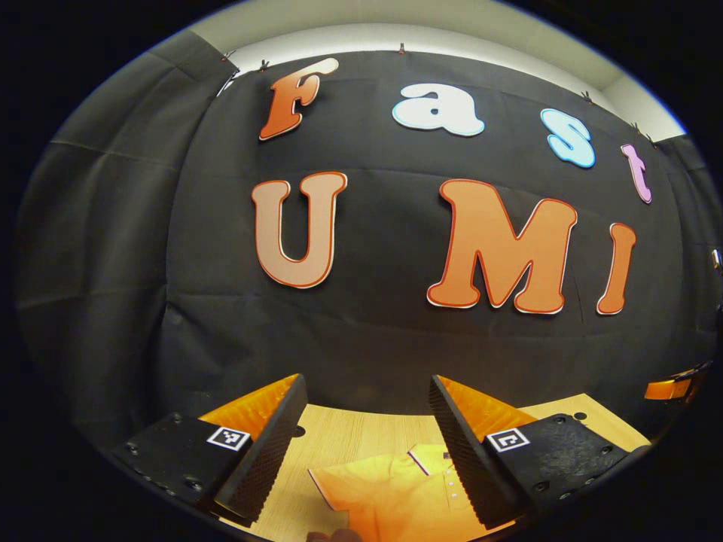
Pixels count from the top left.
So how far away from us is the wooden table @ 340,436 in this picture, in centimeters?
I'd estimate 46.7cm.
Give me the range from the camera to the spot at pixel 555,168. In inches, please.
16.2in or so.
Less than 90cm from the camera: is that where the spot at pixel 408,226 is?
yes
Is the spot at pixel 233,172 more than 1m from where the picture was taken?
no
